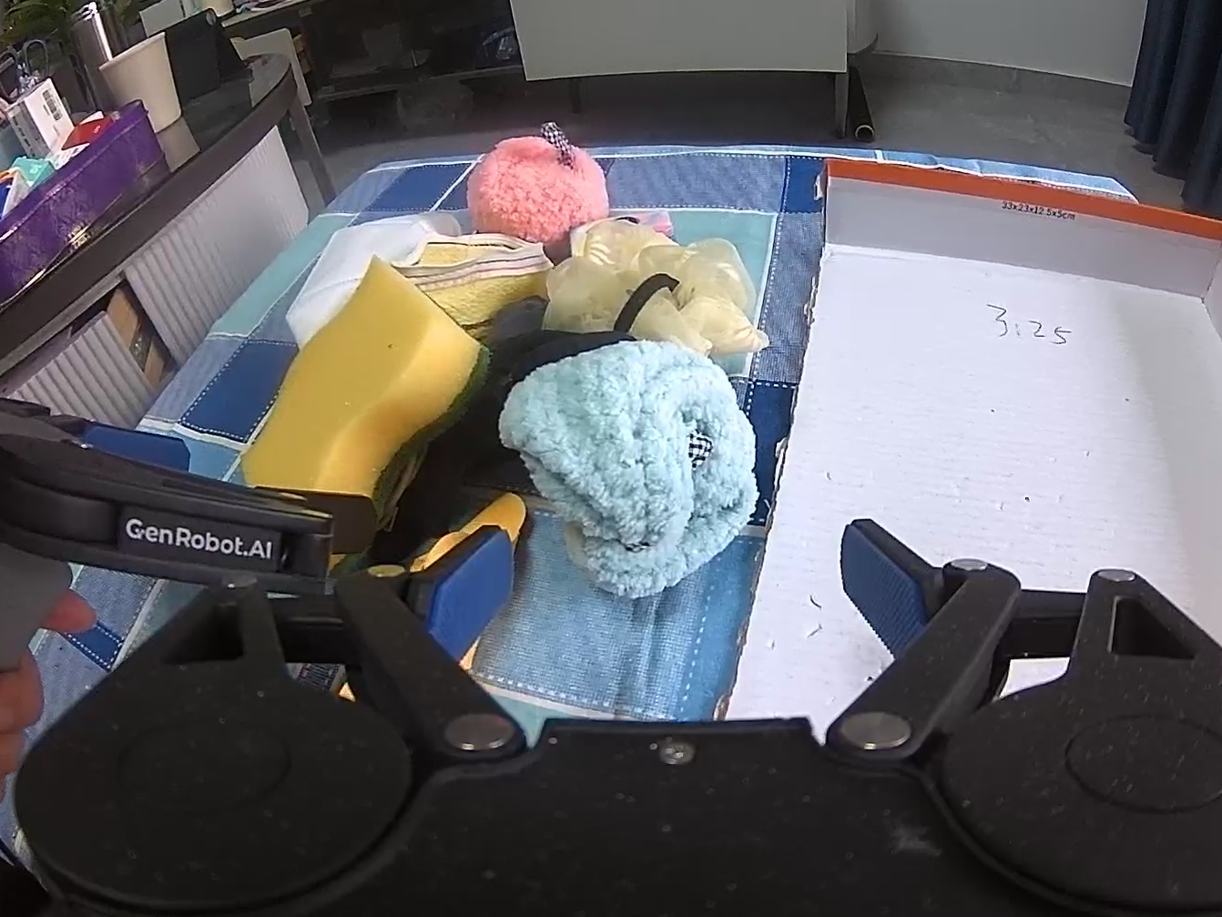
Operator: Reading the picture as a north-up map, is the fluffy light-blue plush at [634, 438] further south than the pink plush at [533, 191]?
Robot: Yes
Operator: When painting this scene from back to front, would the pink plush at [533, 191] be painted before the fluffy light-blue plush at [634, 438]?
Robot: Yes
